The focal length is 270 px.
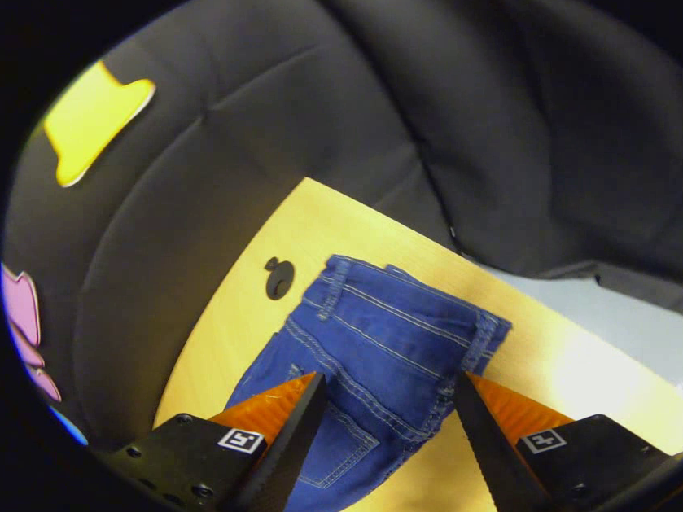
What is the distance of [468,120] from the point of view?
35.1 cm

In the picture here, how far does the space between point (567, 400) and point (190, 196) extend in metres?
0.446

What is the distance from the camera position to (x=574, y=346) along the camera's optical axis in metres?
0.109

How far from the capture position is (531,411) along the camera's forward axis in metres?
0.068

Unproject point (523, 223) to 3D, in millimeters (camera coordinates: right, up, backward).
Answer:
(424, 95, -500)

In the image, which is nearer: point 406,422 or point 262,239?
point 406,422

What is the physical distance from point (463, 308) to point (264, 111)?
0.356m

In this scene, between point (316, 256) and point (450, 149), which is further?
point (450, 149)

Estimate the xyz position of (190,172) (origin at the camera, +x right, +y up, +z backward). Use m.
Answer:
(-0.199, 0.122, -0.282)

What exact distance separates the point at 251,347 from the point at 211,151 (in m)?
0.278

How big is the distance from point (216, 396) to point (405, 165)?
56.6 cm

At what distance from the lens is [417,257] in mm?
216

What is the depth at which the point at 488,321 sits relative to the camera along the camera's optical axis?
14.0cm

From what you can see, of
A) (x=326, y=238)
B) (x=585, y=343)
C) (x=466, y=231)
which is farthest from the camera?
(x=466, y=231)

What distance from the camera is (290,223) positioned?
0.359 metres

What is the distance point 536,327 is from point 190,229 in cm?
40.3

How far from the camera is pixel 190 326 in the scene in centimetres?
38.2

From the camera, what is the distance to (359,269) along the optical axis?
0.196 m

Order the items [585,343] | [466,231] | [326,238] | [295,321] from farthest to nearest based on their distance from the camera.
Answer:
1. [466,231]
2. [326,238]
3. [295,321]
4. [585,343]

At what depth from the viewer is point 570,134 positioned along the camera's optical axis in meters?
0.257

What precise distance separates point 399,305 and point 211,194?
0.970 ft

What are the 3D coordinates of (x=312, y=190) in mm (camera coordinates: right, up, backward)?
(-46, 112, -379)

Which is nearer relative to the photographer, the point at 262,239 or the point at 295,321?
the point at 295,321
